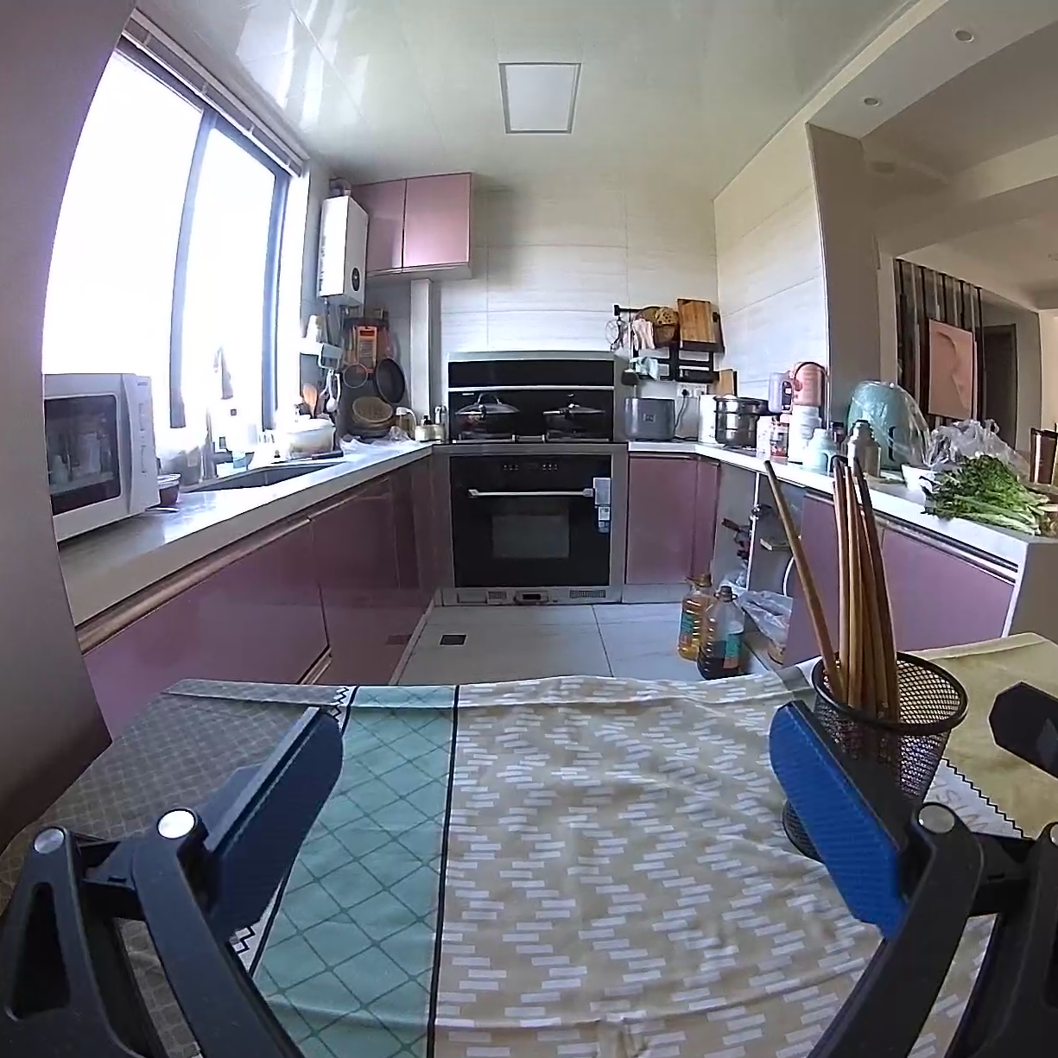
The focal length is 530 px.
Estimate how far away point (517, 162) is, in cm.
216.4
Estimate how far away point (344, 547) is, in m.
1.285
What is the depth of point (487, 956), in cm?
18.3
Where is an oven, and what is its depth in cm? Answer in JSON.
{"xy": [535, 517], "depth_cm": 248.4}
